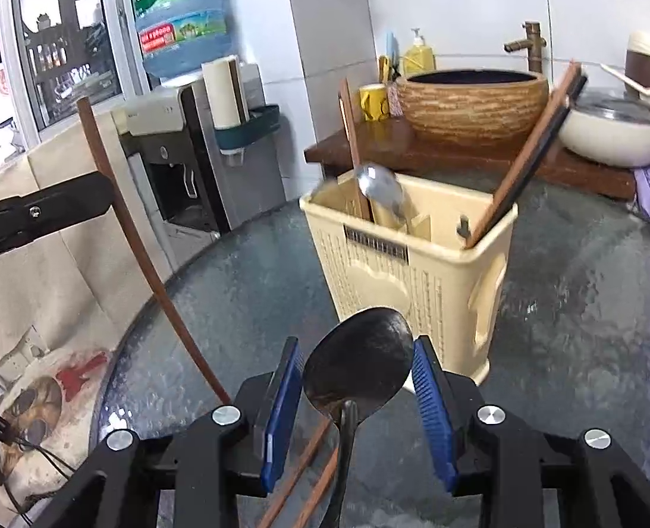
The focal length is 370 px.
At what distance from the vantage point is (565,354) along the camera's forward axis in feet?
0.905

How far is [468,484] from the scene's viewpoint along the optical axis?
0.205 feet

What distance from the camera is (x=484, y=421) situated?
7.1cm

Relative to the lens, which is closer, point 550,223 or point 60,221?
point 60,221

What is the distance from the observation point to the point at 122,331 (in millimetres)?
1087

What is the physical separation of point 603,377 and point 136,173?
1.216 metres

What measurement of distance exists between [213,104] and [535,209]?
0.730m

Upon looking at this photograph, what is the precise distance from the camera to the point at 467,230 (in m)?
0.245

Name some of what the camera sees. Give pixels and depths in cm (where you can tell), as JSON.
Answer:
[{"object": "dark metal spoon", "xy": [359, 367], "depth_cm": 11.5}, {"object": "cream perforated utensil caddy", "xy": [415, 283], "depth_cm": 21.5}, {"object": "round textured glass table", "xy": [624, 331]}, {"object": "silver spoon", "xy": [380, 185], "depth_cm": 25.0}]

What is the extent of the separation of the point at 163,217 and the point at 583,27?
1.416 m

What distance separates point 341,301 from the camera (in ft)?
0.999

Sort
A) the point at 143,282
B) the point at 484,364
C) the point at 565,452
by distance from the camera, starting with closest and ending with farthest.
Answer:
the point at 565,452, the point at 484,364, the point at 143,282

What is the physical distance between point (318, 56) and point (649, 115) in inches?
32.52

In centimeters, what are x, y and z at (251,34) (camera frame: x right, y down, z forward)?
(-21.8, -63.6, 86.8)

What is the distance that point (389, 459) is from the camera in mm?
244

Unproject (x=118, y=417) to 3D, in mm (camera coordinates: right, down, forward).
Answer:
(-222, 162, 319)

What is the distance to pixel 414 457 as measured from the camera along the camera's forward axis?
24.1 cm
